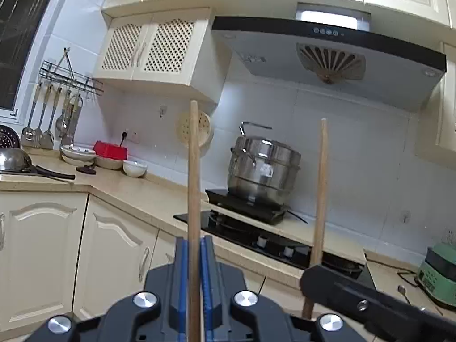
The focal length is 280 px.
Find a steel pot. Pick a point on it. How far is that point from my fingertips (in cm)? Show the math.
Where the fingertips would meet: at (191, 248), depth: about 13.1 cm
Steel pot: at (264, 166), depth: about 98.9 cm
Forward = object depth - fingertip depth = 98.9 - 13.1 = 85.8 cm
Right of the fingertips: about 26.8 cm
Down from the fingertips: about -7.1 cm
Distance = sqrt(forward^2 + right^2 + down^2) = sqrt(85.8^2 + 26.8^2 + (-7.1)^2) = 90.2 cm
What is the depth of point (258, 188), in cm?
101.4
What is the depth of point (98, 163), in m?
1.63
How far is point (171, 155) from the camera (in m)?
1.64
